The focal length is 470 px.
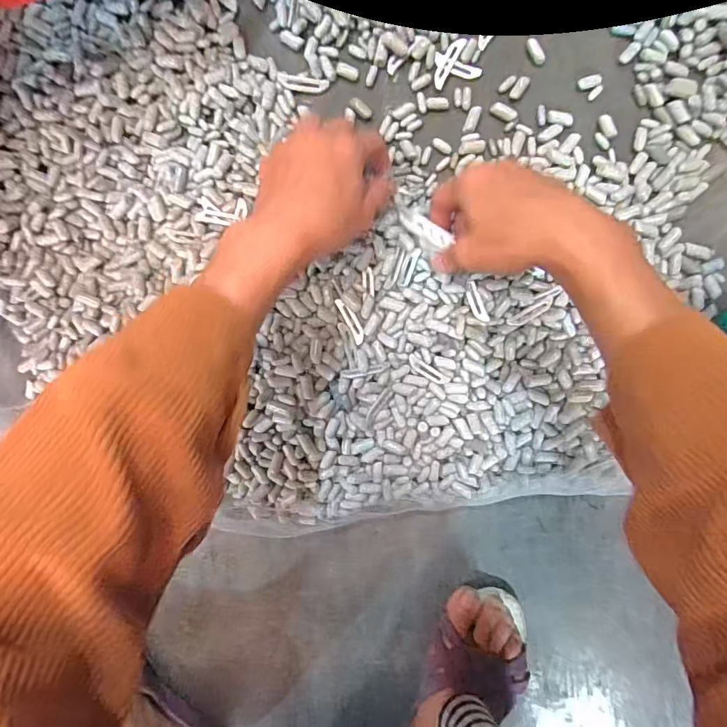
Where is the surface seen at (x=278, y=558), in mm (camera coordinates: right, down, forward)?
(-79, 180, 437)

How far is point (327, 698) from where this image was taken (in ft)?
1.482

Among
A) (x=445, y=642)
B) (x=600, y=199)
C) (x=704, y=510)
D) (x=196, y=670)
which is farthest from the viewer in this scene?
(x=196, y=670)

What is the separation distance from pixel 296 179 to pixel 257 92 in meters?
0.145

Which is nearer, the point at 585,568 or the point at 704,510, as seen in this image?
the point at 704,510

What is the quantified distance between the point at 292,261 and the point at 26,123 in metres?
0.297

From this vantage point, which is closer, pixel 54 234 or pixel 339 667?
pixel 54 234

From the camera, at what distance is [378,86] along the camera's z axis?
0.383 metres

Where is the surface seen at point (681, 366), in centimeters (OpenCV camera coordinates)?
(14.0, 0.1, 21.0)

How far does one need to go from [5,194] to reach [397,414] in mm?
377

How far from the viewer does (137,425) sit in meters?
0.212

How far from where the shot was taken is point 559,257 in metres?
0.245

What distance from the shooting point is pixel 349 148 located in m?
0.304

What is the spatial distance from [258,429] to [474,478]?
0.189m

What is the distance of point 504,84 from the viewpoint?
0.378 meters

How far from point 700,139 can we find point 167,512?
45.6cm

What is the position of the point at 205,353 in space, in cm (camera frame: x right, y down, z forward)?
(-7.8, -0.5, 23.4)

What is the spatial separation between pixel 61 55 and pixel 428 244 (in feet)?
1.089

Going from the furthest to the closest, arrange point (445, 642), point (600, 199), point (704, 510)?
1. point (445, 642)
2. point (600, 199)
3. point (704, 510)

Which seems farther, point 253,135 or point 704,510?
point 253,135

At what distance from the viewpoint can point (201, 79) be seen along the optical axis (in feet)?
1.240

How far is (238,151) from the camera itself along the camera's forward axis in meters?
0.391

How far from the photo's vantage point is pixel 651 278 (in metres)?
0.233
